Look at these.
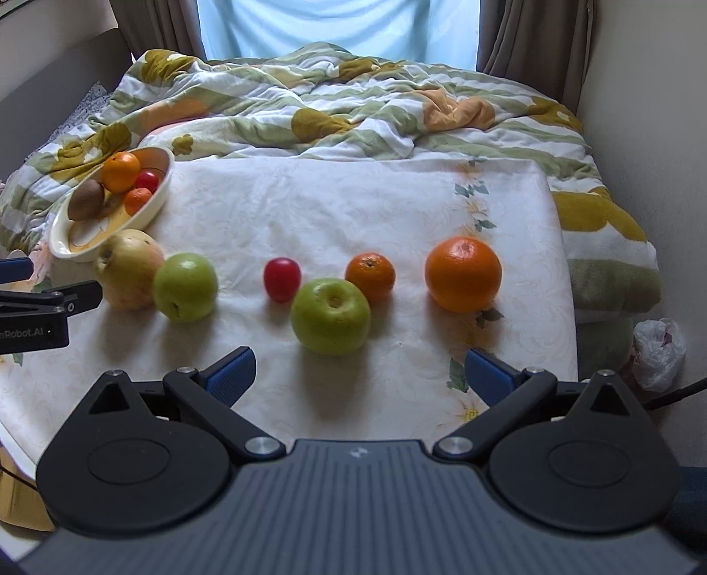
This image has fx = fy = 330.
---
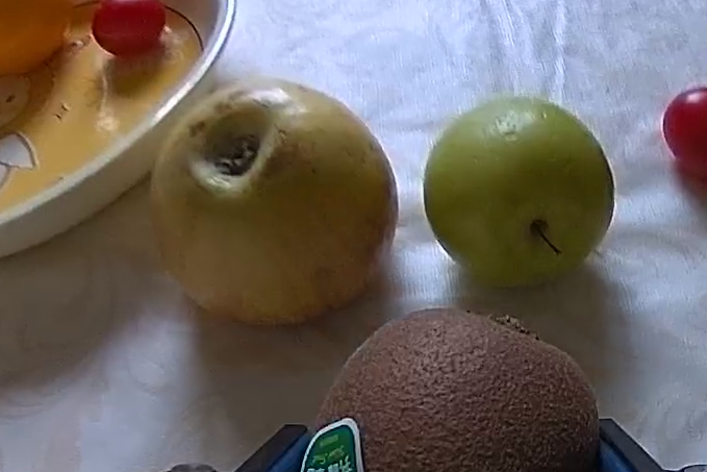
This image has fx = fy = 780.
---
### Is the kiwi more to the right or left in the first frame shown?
Left

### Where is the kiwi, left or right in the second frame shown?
Right

